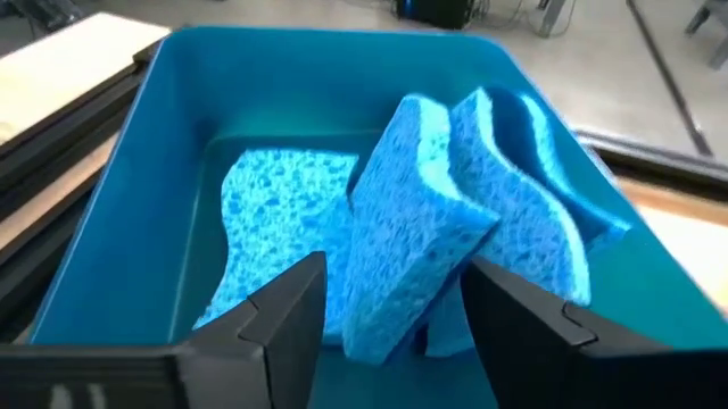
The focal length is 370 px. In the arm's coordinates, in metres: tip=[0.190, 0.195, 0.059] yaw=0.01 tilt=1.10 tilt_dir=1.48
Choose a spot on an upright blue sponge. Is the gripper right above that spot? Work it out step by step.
Upright blue sponge: at (410, 249)
Going straight down, the gripper lands at: (400, 271)
Gap right in the picture ≈ 0.002 m
Gap up in the picture ≈ 0.006 m
Picture right, in the arm's axes = (cos(yaw), sin(yaw)) = (cos(0.01), sin(0.01)) = (1.000, 0.010)
Picture up, in the arm's axes = (-sin(yaw), cos(yaw)) = (-0.010, 1.000)
Move = gap right * picture right + gap up * picture up = 0.002 * (1.000, 0.010) + 0.006 * (-0.010, 1.000) = (0.002, 0.006) m
New position = tip + move = (0.190, 0.195) + (0.002, 0.006) = (0.192, 0.201) m
Distance to move = sqrt(0.002^2 + 0.006^2) = 0.006 m
Lined up (within 0.02 m)? 0.006 < 0.02, so yes
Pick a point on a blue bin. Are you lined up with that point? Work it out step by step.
Blue bin: at (148, 170)
Going straight down, the gripper lands at: (400, 271)
Gap right in the picture ≈ -0.097 m
Gap up in the picture ≈ 0.053 m
Picture right, in the arm's axes = (cos(yaw), sin(yaw)) = (cos(0.01), sin(0.01)) = (1.000, 0.010)
Picture up, in the arm's axes = (-sin(yaw), cos(yaw)) = (-0.010, 1.000)
Move = gap right * picture right + gap up * picture up = -0.097 * (1.000, 0.010) + 0.053 * (-0.010, 1.000) = (-0.098, 0.052) m
New position = tip + move = (0.190, 0.195) + (-0.098, 0.052) = (0.092, 0.247) m
Distance to move = sqrt((-0.098)^2 + 0.052^2) = 0.111 m
Lined up (within 0.02 m)? 0.111 >= 0.02, so no
